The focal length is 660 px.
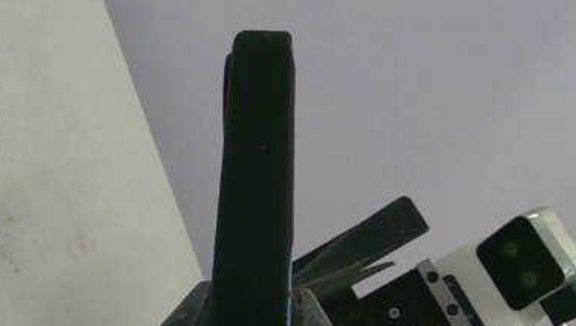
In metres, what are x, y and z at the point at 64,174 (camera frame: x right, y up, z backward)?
(-0.191, -0.010, -0.565)

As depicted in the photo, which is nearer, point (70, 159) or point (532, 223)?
point (532, 223)

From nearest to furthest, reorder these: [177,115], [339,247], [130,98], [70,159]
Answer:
[339,247]
[70,159]
[130,98]
[177,115]

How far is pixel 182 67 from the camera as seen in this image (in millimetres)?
849

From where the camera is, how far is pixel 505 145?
2.675 ft

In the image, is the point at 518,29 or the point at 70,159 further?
the point at 518,29

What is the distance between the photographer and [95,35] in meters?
0.74

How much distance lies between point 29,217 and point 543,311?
0.36 meters

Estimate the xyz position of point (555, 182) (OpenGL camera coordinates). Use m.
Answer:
(0.329, -0.024, -0.814)

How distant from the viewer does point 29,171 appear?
51.5 centimetres

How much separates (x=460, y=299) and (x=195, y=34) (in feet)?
1.94

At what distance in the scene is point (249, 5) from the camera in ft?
2.74

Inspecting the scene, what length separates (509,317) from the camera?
1.112ft

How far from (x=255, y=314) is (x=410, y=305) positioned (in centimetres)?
26.3

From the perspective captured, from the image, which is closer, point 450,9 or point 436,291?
point 436,291

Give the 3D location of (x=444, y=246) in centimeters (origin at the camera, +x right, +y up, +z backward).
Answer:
(19.8, -10.6, -83.3)

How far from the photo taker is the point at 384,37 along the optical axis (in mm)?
819

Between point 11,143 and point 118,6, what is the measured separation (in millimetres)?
393

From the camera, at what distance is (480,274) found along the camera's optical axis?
347 mm

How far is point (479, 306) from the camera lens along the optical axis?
34.2cm

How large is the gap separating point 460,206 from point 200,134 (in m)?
0.34

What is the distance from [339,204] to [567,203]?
0.28 metres

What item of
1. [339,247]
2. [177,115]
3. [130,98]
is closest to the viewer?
[339,247]
